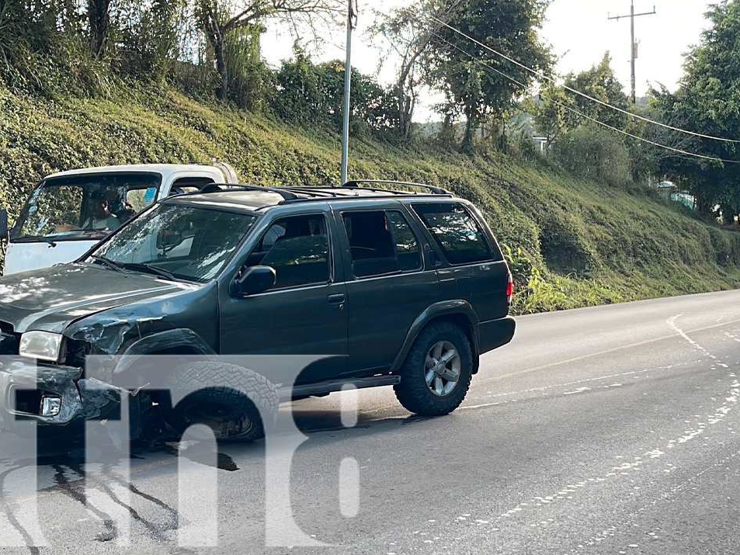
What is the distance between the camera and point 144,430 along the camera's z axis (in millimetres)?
6592

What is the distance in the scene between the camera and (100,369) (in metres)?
6.38

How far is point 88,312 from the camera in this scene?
6496 millimetres

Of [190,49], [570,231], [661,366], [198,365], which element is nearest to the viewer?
[198,365]

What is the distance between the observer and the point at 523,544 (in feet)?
17.5

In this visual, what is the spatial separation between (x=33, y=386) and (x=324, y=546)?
225 cm

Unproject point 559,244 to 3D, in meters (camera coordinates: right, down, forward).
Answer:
(6.18, -1.06, 33.19)

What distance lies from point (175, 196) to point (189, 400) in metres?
2.28

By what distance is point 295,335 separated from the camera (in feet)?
24.7

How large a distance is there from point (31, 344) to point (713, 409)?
20.8ft

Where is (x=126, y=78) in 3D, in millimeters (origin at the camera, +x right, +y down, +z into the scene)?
(-5466, -4448, 22858)

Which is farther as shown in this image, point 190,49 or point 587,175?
point 587,175

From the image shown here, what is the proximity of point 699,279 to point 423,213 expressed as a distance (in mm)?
32807

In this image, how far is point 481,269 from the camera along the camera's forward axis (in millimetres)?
9200

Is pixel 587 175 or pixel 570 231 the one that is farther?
pixel 587 175

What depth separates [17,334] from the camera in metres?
6.45

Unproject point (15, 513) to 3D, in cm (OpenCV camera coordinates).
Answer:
(-197, 132, 558)

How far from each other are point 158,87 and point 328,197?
53.8ft

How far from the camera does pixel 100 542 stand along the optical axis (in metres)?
5.14

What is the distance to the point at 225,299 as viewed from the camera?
712 cm

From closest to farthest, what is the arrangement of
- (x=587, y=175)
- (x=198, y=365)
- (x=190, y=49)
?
(x=198, y=365), (x=190, y=49), (x=587, y=175)

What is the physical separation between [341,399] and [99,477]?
145 inches

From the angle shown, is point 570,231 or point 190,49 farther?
point 570,231
